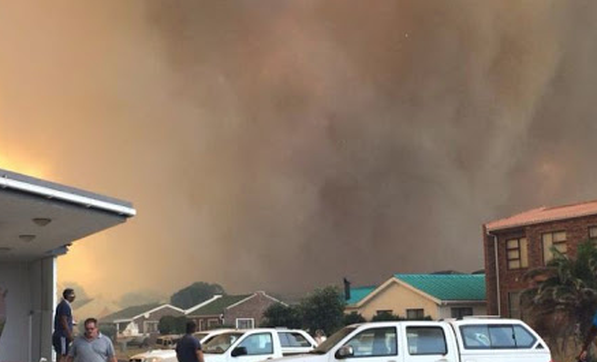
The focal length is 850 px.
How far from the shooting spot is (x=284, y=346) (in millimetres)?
18454

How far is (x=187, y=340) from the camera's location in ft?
50.7

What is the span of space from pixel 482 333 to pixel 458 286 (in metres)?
42.8

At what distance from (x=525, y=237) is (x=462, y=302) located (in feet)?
28.5

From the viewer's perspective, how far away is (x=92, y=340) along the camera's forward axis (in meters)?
12.2

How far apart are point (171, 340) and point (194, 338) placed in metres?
21.3

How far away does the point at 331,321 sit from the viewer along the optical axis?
64.0 m

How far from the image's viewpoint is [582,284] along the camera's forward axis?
33.9 m

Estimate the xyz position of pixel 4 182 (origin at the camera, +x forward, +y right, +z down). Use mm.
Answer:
(10288, -3604, 15)

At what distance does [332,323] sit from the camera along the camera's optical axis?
63.9 metres

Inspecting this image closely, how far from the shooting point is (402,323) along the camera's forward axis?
14.1 m

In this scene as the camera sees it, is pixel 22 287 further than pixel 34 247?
Yes

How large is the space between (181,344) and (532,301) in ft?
77.7

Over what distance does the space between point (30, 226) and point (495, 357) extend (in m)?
7.99

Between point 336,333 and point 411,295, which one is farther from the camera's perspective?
point 411,295

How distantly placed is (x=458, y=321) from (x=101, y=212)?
6123mm

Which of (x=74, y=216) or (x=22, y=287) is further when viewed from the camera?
(x=22, y=287)

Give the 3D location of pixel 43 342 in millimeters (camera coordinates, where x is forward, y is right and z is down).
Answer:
(21343, -6542, 4126)

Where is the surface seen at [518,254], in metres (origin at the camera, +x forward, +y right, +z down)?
(45.85, 11.72, 3.96)

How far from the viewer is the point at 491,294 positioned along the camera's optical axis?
4704 centimetres

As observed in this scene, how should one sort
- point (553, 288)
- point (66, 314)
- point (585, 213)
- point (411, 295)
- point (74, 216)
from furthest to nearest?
point (411, 295) > point (585, 213) > point (553, 288) > point (66, 314) > point (74, 216)

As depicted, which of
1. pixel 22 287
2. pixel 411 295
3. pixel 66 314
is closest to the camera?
pixel 66 314

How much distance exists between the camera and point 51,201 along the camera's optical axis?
38.1ft
